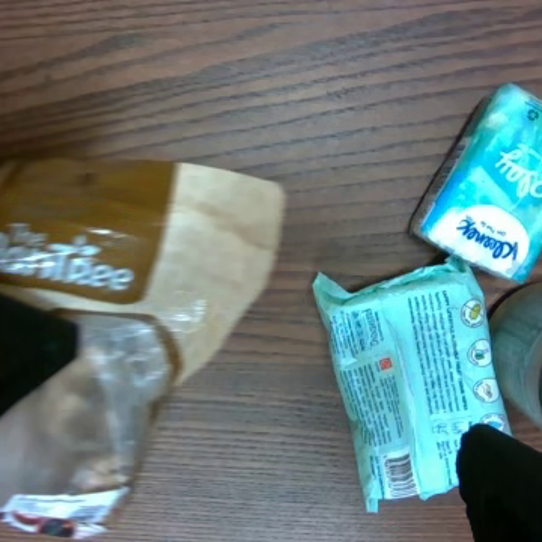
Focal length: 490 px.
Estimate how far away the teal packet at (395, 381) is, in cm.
22.1
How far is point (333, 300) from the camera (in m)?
0.226
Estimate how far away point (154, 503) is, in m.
0.276
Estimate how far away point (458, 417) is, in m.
0.230
